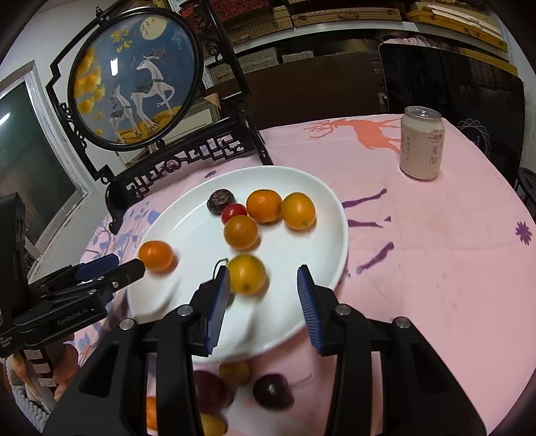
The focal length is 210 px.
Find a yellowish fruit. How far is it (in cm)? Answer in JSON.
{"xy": [246, 270], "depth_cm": 16.3}
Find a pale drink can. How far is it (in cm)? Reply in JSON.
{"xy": [421, 124], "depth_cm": 17.4}
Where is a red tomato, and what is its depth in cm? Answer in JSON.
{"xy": [235, 209], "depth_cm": 23.9}
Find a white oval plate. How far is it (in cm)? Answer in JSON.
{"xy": [257, 324], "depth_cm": 15.7}
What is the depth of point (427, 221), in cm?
17.4
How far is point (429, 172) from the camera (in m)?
0.202
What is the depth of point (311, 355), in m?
0.133
